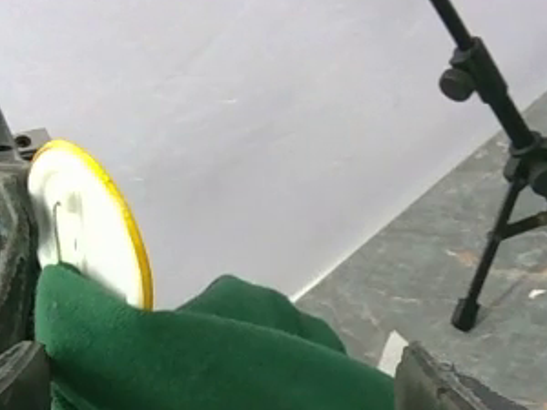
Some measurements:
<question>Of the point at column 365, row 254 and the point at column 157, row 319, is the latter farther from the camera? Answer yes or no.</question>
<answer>No</answer>
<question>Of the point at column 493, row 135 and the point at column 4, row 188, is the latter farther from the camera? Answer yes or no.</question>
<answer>No</answer>
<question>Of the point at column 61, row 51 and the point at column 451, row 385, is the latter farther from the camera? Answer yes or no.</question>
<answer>No</answer>
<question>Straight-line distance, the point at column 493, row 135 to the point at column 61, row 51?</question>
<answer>374 mm</answer>
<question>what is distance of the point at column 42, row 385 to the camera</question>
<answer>133 mm</answer>
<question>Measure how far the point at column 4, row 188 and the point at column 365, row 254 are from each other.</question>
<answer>544 mm</answer>
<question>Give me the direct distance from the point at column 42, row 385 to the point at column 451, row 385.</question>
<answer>69 mm</answer>
